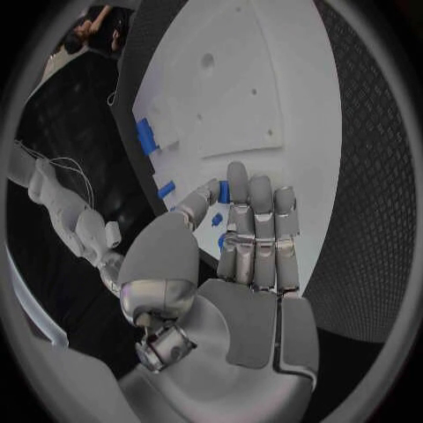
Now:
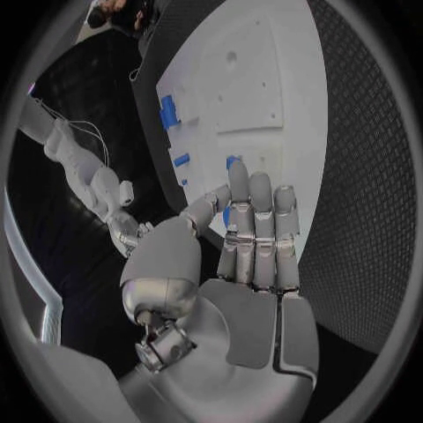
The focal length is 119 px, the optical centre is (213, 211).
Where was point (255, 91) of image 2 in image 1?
[243, 101]
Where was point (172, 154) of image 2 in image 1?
[157, 182]
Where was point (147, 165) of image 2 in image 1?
[135, 190]
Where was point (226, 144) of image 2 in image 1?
[213, 170]
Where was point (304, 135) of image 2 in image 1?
[311, 152]
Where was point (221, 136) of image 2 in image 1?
[206, 160]
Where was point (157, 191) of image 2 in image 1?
[148, 216]
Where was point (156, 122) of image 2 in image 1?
[138, 148]
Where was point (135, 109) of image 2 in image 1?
[117, 135]
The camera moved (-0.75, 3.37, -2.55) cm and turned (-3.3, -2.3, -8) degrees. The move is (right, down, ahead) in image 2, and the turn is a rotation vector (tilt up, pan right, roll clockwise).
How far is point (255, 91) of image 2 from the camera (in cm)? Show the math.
Same point in image 1: (243, 101)
Lens distortion: too large to triangulate
Depth by eye ≈ 10.5 cm
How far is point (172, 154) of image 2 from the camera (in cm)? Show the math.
Same point in image 1: (157, 182)
Lens distortion: too large to triangulate
Depth by eye ≈ 33.9 cm
